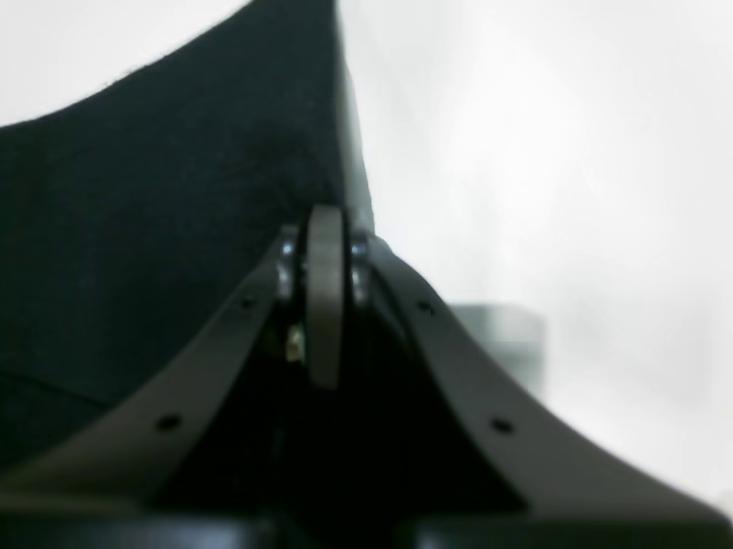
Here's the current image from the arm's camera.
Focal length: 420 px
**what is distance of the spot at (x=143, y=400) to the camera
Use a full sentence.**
Along the camera's viewing axis, the spot at (x=143, y=400) is 0.060 m out.

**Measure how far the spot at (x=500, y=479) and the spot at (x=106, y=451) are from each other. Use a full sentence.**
The direct distance between the spot at (x=500, y=479) and the spot at (x=106, y=451) works out to 0.048 m.

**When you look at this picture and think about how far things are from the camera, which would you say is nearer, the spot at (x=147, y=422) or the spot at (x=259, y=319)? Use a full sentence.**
For the spot at (x=147, y=422) versus the spot at (x=259, y=319), closer to the camera is the spot at (x=147, y=422).

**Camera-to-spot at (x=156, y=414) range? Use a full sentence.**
In camera coordinates, the spot at (x=156, y=414) has a depth of 0.057 m.

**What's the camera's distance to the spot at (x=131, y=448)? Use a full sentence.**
From where the picture was taken, the spot at (x=131, y=448) is about 0.050 m away.

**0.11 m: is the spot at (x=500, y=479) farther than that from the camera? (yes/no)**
No

